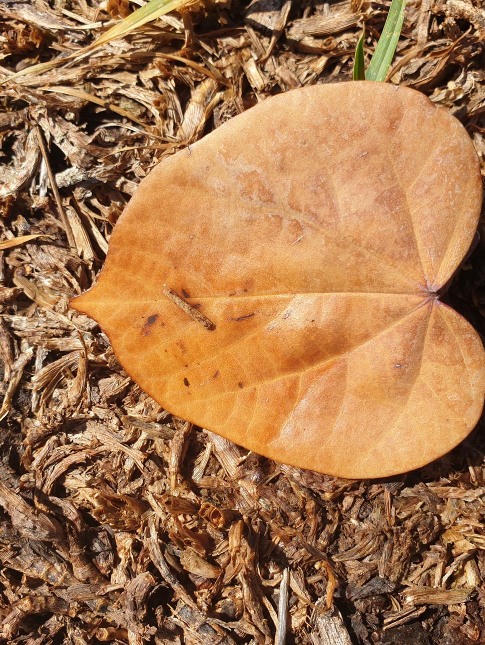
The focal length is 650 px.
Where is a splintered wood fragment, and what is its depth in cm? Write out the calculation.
Location: (55, 187)
Opposite edges: (37, 125), (73, 248)
Apparent size = √((73 − 37)² + (248 − 125)²) = 128 px
True size ≈ 3.8 cm
Depth = focal length × true size ÷ apparent size = 650 × 3.8 ÷ 128 = 19.3 cm
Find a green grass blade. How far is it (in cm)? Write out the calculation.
Location: (359, 59)
Opposite edges: (357, 80), (364, 27)
Apparent size = √((364 − 357)² + (80 − 27)²) = 53 px
True size ≈ 1.5 cm
Depth = focal length × true size ÷ apparent size = 650 × 1.5 ÷ 53 = 18.4 cm
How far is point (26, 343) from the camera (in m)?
0.199
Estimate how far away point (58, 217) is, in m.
0.198
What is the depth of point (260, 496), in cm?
19.2
